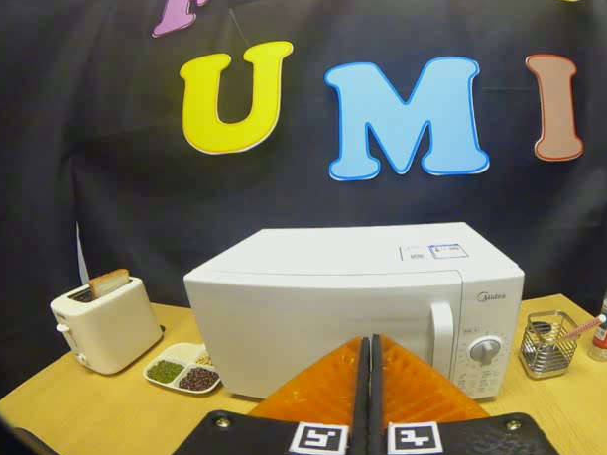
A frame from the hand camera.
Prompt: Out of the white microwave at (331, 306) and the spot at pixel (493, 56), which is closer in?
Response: the white microwave at (331, 306)

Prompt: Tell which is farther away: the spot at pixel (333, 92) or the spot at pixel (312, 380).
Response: the spot at pixel (333, 92)

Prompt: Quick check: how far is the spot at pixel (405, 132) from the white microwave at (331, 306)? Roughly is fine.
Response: about 48 centimetres

